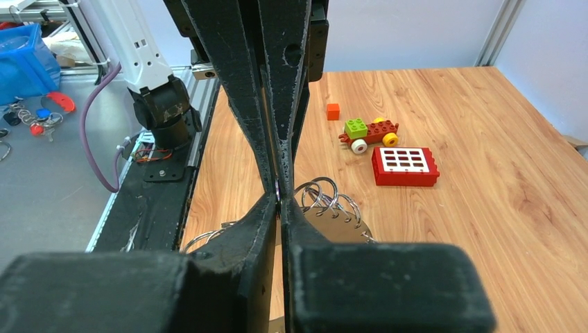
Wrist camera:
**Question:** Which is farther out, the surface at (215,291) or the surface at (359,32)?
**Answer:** surface at (359,32)

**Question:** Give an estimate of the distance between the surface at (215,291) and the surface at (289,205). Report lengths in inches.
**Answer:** 3.2

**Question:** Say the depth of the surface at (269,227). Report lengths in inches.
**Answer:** 4.1

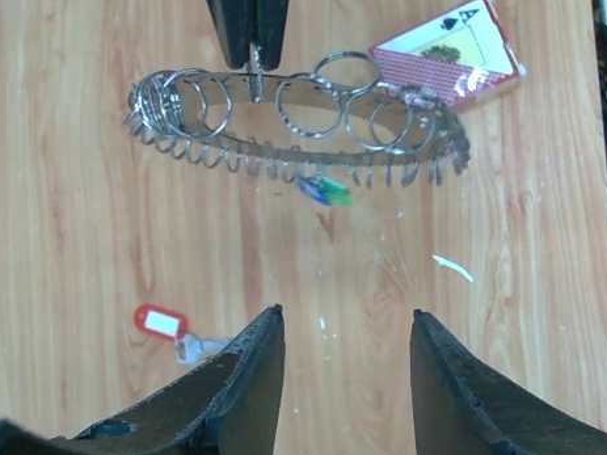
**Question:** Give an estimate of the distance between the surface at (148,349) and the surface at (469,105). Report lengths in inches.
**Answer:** 12.5

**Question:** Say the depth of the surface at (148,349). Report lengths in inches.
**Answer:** 18.5

